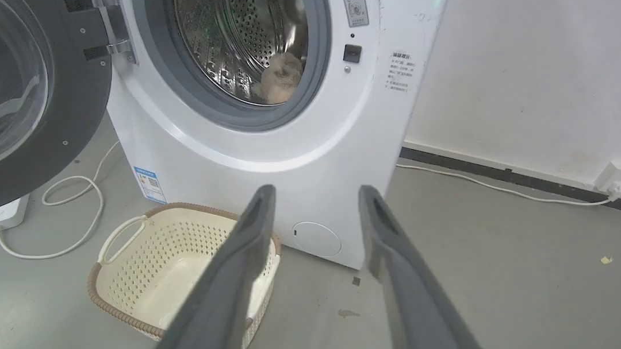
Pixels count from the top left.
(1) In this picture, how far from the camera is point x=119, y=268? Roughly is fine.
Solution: 20 inches.
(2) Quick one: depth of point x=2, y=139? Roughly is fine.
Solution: 14 inches.
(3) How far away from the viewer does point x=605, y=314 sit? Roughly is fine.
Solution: 24 inches.
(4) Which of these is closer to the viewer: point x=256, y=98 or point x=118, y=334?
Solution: Point x=118, y=334.
